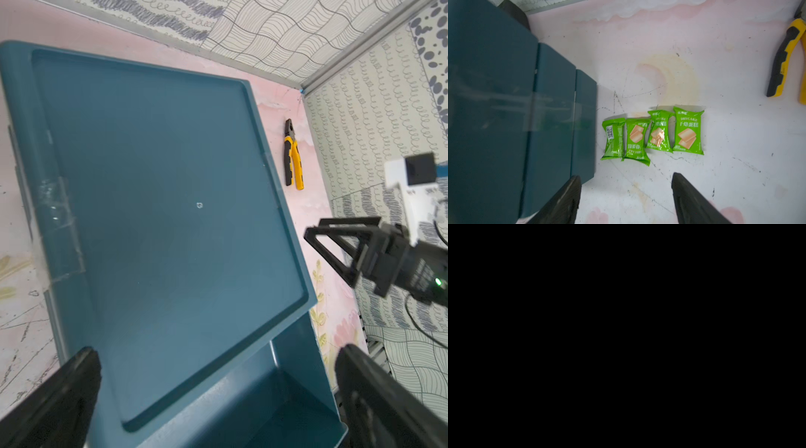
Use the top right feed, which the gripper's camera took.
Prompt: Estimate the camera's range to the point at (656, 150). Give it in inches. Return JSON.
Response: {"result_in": 9.8}

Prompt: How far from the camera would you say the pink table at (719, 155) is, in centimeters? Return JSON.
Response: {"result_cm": 21.6}

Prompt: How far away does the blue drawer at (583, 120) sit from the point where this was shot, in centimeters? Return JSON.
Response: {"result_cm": 24.4}

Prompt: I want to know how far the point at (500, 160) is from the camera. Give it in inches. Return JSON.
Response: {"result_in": 4.7}

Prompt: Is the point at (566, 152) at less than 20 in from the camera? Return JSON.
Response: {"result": true}

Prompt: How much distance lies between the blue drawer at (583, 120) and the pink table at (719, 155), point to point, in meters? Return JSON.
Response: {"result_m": 0.251}

